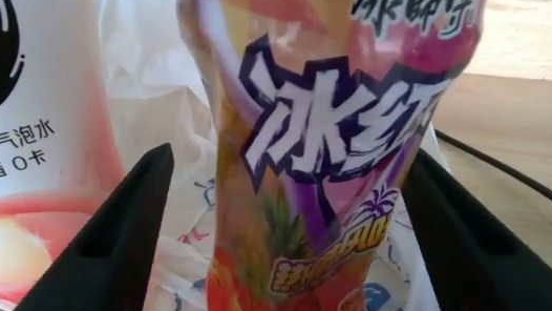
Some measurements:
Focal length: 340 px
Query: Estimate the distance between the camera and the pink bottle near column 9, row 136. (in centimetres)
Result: 7.6
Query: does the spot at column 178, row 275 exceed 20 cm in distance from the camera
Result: no
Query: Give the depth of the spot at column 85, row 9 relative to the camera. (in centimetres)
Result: 8.5
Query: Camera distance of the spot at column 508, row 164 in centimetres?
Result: 26.4
